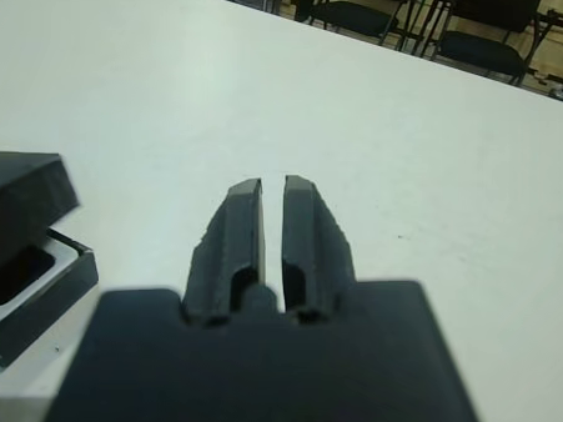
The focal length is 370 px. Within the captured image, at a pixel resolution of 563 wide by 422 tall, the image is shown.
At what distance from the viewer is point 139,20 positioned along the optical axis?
46.8 centimetres

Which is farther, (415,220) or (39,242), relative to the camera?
(415,220)

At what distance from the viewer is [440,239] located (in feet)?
0.804

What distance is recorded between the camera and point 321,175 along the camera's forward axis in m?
0.277

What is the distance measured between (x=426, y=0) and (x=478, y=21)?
1.250ft

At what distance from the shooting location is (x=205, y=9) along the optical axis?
1.849 feet

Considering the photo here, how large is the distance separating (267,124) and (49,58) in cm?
22.4

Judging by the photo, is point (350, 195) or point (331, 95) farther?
point (331, 95)

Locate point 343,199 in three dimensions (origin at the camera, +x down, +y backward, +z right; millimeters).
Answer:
(-8, -260, 44)

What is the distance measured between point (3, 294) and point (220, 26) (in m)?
0.468

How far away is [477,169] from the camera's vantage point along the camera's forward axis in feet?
1.068

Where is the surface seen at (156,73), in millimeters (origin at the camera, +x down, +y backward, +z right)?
(-137, -361, -124)

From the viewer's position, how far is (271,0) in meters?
2.660

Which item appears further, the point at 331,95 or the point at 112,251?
the point at 331,95

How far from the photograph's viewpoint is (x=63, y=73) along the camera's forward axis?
0.327 m

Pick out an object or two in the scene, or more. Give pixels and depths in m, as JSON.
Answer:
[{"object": "box", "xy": [9, 323], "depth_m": 0.132}]

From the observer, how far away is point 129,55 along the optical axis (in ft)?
1.256

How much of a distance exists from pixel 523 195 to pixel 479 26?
2502 millimetres
